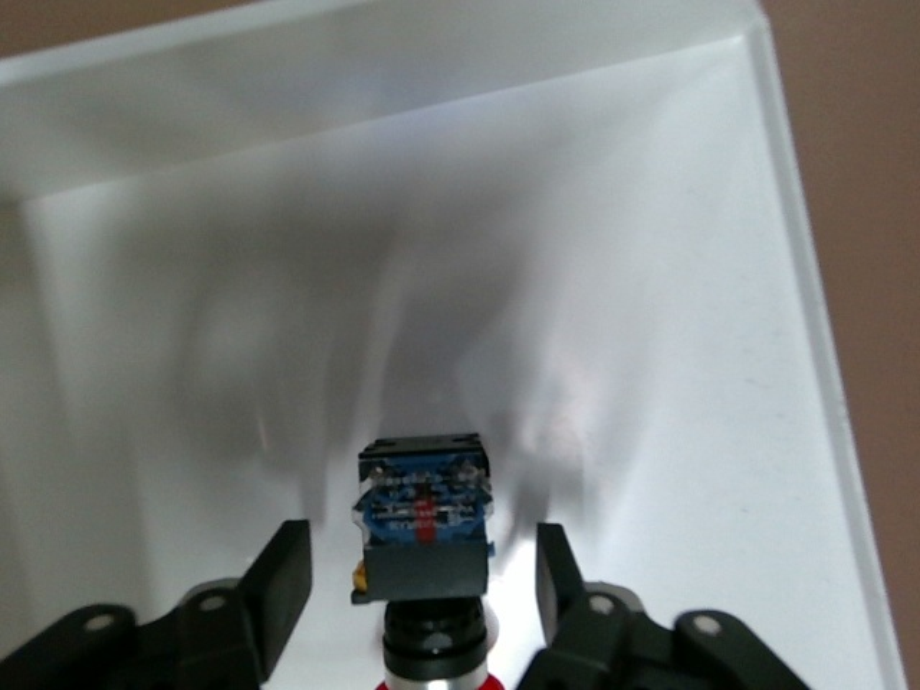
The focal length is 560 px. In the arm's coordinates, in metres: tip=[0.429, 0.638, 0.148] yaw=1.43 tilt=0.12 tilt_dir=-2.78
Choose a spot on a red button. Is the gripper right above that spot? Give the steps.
Red button: pixel (426, 525)
Going straight down, the gripper lands at: (427, 549)
Offset right in the image ≈ 0.002 m
Offset up in the image ≈ 0.015 m
Image right, in the arm's axes = (cos(yaw), sin(yaw)) = (cos(1.43), sin(1.43)) = (0.140, 0.990)
Image up, in the arm's axes = (-sin(yaw), cos(yaw)) = (-0.990, 0.140)
Move = offset right * image right + offset up * image up = 0.002 * (0.140, 0.990) + 0.015 * (-0.990, 0.140) = (-0.015, 0.004) m
New position = tip + move = (0.429, 0.638) + (-0.015, 0.004) = (0.414, 0.642) m
Distance to move = sqrt((-0.015)^2 + 0.004^2) = 0.016 m
Lined up (within 0.02 m)? 0.016 < 0.02, so yes
